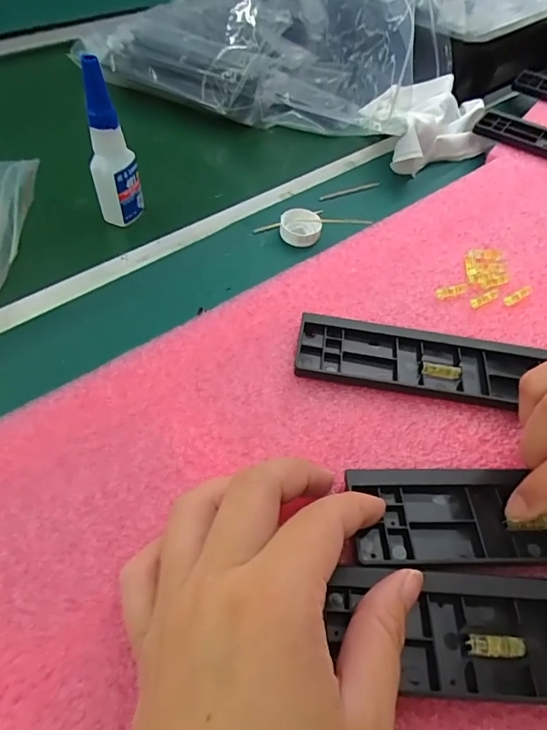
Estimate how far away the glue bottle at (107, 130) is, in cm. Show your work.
Opposite edges: (86, 54), (129, 225)
Physical size: about 12.7 cm
Size in pixels = sqrt((129 - 86)^2 + (225 - 54)^2) = 176 px
Focal length: about 460 px
Depth = focal length * physical size / size in pixels = 460 * 12.7 / 176 = 33.2 cm
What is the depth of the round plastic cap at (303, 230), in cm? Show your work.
Opposite edges: (279, 227), (322, 227)
Physical size: about 3.3 cm
Size in pixels = 322 - 279 = 43 px
Depth = focal length * physical size / size in pixels = 460 * 3.3 / 43 = 35.3 cm
